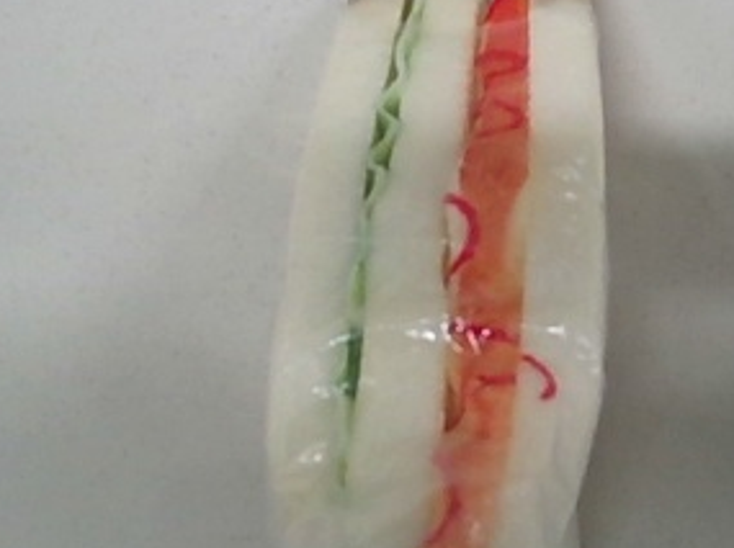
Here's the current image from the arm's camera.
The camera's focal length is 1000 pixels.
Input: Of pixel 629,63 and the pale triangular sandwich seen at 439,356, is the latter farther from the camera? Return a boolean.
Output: False
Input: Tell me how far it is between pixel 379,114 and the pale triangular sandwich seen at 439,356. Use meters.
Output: ~0.05 m
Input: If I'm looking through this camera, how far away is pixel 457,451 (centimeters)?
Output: It's 14 cm away.
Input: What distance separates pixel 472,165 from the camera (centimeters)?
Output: It's 16 cm away.
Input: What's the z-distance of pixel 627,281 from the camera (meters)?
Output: Depth: 0.21 m.
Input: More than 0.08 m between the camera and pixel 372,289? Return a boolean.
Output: True
